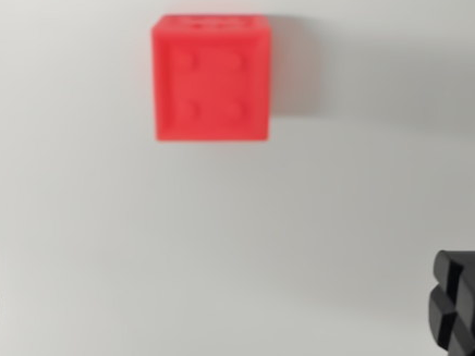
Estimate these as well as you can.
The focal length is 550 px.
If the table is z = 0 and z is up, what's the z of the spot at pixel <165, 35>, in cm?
4.9 cm
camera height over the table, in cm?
29.5 cm
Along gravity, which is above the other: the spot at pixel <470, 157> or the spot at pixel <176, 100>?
the spot at pixel <176, 100>
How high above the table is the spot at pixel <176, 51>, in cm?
4.7 cm
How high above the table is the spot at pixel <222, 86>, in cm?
4.5 cm
